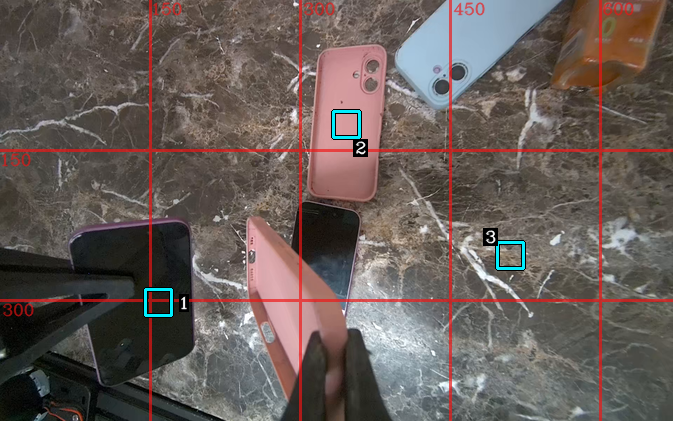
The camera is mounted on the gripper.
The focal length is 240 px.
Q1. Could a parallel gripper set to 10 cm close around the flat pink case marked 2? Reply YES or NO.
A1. YES

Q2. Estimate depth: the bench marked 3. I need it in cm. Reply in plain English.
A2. Its depth is about 21.9 cm.

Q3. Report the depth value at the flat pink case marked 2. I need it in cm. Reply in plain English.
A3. Approximately 25.2 cm.

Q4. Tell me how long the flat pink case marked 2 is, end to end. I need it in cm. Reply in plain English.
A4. 15.6 cm.

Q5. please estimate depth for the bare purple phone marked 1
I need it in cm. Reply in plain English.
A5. Roughly 20.3 cm from the viewpoint.

